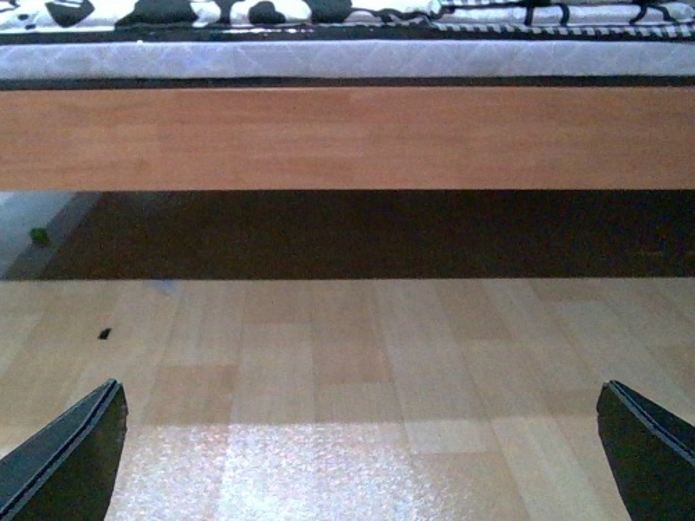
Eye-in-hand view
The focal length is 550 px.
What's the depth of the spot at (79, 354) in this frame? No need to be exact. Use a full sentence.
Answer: The photo places the spot at (79, 354) at a depth of 945 millimetres.
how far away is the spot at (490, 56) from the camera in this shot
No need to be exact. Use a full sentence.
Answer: The depth of the spot at (490, 56) is 866 millimetres.
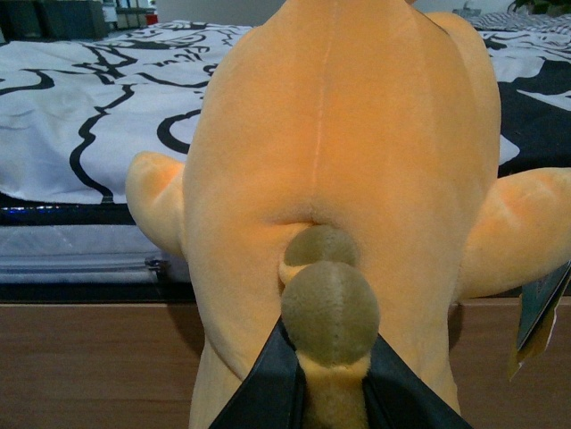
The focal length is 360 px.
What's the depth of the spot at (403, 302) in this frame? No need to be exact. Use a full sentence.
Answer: The photo places the spot at (403, 302) at a depth of 97 millimetres.
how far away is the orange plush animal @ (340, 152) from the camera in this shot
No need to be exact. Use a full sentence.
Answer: The depth of the orange plush animal @ (340, 152) is 95 millimetres.
